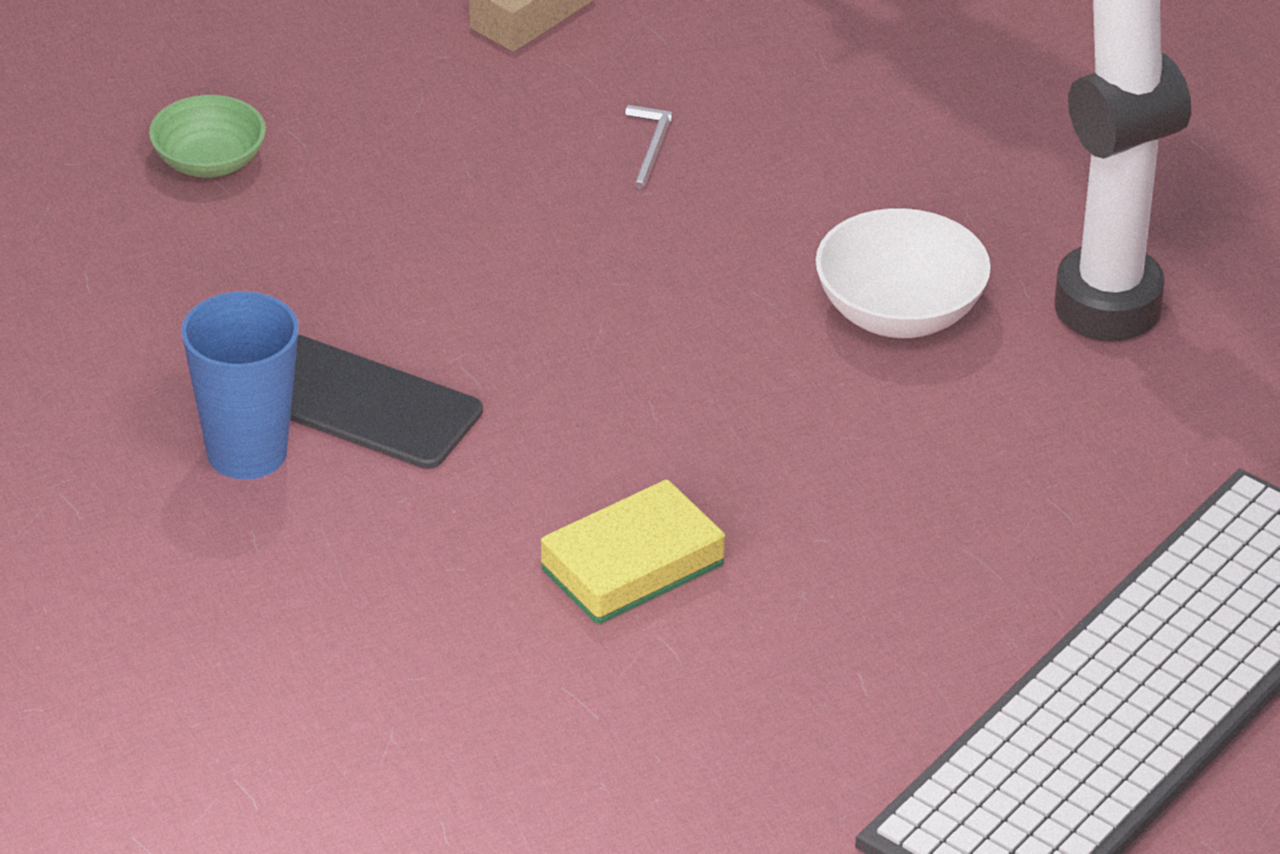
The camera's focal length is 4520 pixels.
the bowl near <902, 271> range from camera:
3.18 meters
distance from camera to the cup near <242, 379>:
2.94 meters
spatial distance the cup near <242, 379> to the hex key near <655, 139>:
0.47 meters
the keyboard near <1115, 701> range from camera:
2.84 meters
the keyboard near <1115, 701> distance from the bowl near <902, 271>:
0.45 meters
